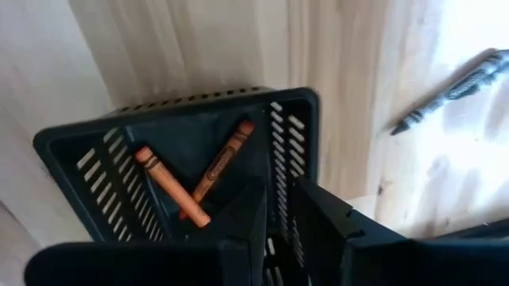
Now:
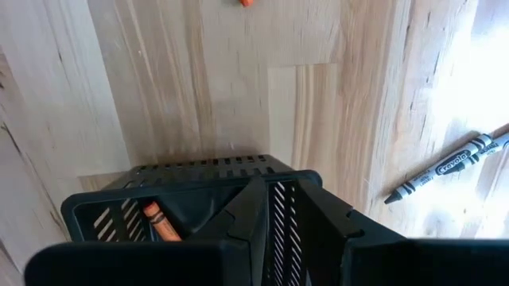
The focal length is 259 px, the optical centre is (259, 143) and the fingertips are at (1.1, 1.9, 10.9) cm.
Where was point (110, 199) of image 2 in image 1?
[87, 131]
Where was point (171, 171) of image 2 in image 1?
[156, 107]
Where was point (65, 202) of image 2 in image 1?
[37, 137]
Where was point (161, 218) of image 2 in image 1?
[155, 162]
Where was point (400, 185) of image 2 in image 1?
[408, 114]
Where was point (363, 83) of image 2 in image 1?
out of view
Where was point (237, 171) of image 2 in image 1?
[228, 97]
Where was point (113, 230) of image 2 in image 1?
[102, 173]
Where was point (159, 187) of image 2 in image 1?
[142, 115]
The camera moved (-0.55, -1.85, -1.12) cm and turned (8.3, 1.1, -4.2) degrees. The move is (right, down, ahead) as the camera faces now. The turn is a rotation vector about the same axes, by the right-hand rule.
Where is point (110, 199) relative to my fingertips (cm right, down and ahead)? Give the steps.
Match in image 1: (87, 131)
Lens distortion: small
With the camera's turn undone = (87, 131) rotated by (-8.3, -1.1, 4.2) degrees = (80, 156)
Disparity in y = 156 - 199 = -43 px
Pixels from centre = 156 - 143 = 13 px
Depth = (focal length × move down - pixels from centre × move ahead) / disparity = (259 × (-1.85) - 13 × (-1.12)) / (-43) = (-479.15 - (-14.56)) / (-43) = -464.59 / (-43) = 10.8 cm
Right of the camera = (x - centre x) × depth / focal length = (110 - 259) × 10.8 / 259 = -6.2 cm
Down from the camera = (y - centre y) × depth / focal length = (199 - 143) × 10.8 / 259 = 2.3 cm
From the fingertips = (right, down, depth) - fingertips = (-6.2, 2.3, 10.8) - (1.1, 1.9, 10.9) = (-7.3, 0.4, -0.1) cm
Between the fingers? no
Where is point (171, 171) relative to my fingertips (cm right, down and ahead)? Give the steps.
Match in image 1: (156, 107)
Lens distortion: small
With the camera's turn undone = (156, 107) rotated by (-8.3, -1.1, 4.2) degrees = (153, 137)
Disparity in y = 137 - 171 = -34 px
Pixels from centre = 137 - 143 = -6 px
Depth = (focal length × move down - pixels from centre × move ahead) / disparity = (259 × (-1.85) - (-6) × (-1.12)) / (-34) = (-479.15 - 6.72) / (-34) = -485.87 / (-34) = 14.3 cm
Right of the camera = (x - centre x) × depth / focal length = (171 - 259) × 14.3 / 259 = -4.9 cm
Down from the camera = (y - centre y) × depth / focal length = (171 - 143) × 14.3 / 259 = 1.5 cm
From the fingertips = (right, down, depth) - fingertips = (-4.9, 1.5, 14.3) - (1.1, 1.9, 10.9) = (-6.0, -0.4, 3.4) cm
Between the fingers? no
